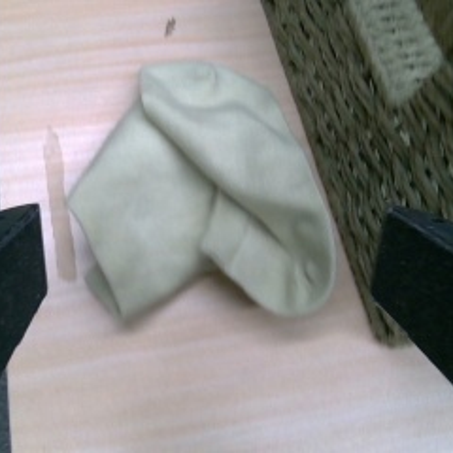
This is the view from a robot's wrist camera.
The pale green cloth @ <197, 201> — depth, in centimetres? 21.5 centimetres
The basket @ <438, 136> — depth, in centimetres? 14.5 centimetres
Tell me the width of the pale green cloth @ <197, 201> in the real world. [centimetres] 12.1 centimetres
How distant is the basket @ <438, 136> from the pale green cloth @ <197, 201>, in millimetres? 110 millimetres
